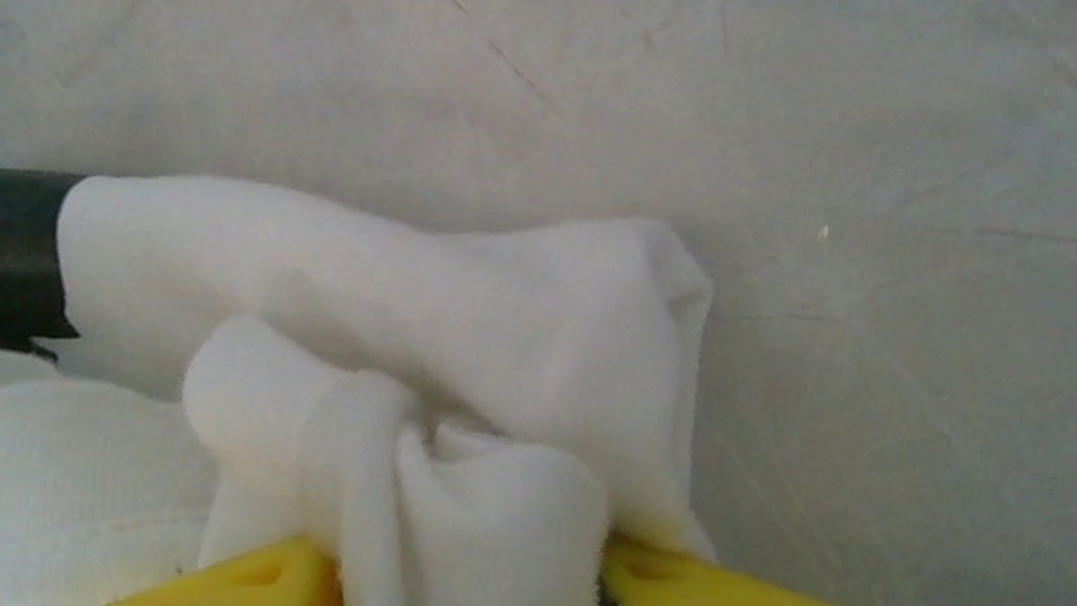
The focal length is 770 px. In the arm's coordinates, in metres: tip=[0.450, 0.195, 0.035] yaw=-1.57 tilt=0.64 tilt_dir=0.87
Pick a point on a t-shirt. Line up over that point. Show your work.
T-shirt: at (471, 479)
Where the gripper would land: (454, 573)
Offset right in the picture ≈ 0.011 m
Offset up in the picture ≈ 0.018 m
Picture right, in the arm's axes = (cos(yaw), sin(yaw)) = (cos(-1.57), sin(-1.57)) = (0.001, -1.000)
Picture up, in the arm's axes = (-sin(yaw), cos(yaw)) = (1.000, 0.001)
Move = offset right · picture right + offset up · picture up = 0.011 · (0.001, -1.000) + 0.018 · (1.000, 0.001) = (0.018, -0.011) m
Target = tip + move = (0.450, 0.195) + (0.018, -0.011) = (0.468, 0.184) m
Length of the move = √(0.018² + (-0.011)²) = 0.021 m
Lined up already (within 0.02 m)? 0.021 ≥ 0.02, so no
